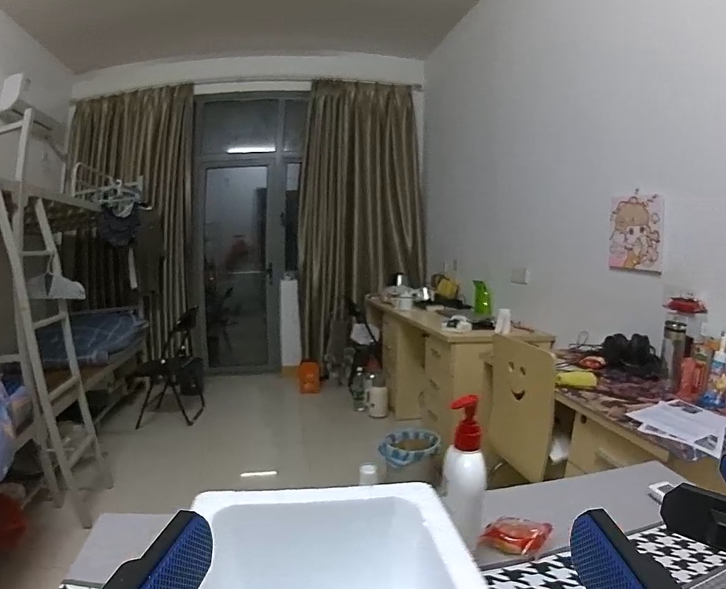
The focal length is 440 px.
Input: Please tell me the depth of the surface at (523, 111) as seen from the camera.
Output: About 2.27 m.
Input: Estimate the true distance between the surface at (287, 103) and the surface at (621, 321).
Output: About 3.47 m.
Input: Who's farther from the camera here, the surface at (502, 272) or the surface at (606, 313)?
Output: The surface at (502, 272).
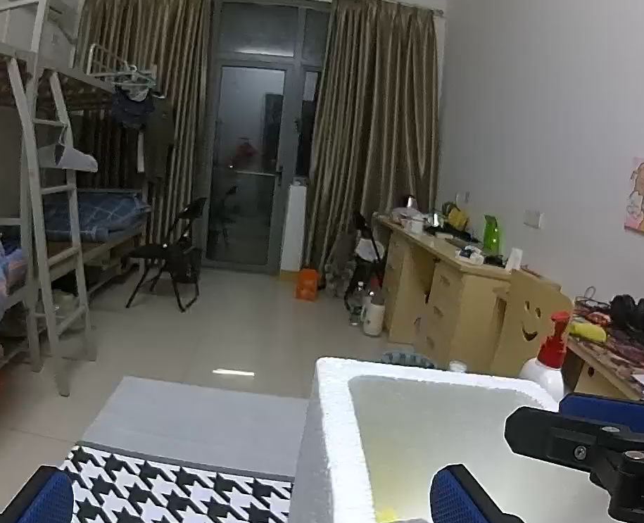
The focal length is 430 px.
Input: Please tell me the depth of the surface at (112, 469) as seen from the camera.
Output: About 0.33 m.
Input: Estimate the true distance between the surface at (229, 378) and the surface at (300, 372).
Output: About 0.40 m.
Input: Who's farther from the camera here, the surface at (127, 136) or the surface at (229, 378)?
Output: The surface at (127, 136).
